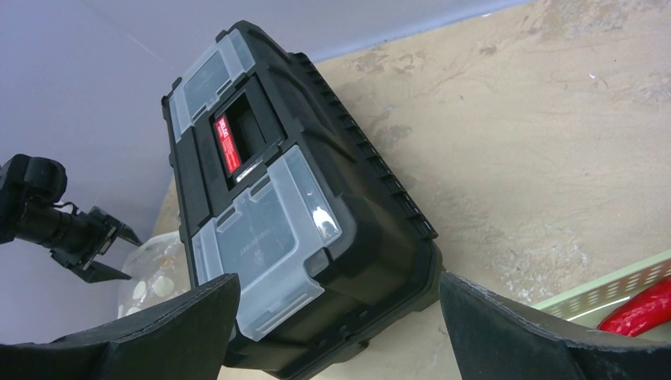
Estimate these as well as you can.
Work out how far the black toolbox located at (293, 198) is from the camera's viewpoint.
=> Close to 0.275m.
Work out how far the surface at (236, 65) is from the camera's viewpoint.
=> Close to 0.408m.
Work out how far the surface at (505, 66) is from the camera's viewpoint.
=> Close to 0.453m.
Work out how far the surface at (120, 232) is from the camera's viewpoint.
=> Close to 0.583m.
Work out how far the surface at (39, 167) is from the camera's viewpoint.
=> Close to 0.509m.
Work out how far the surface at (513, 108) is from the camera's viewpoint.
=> Close to 0.425m.
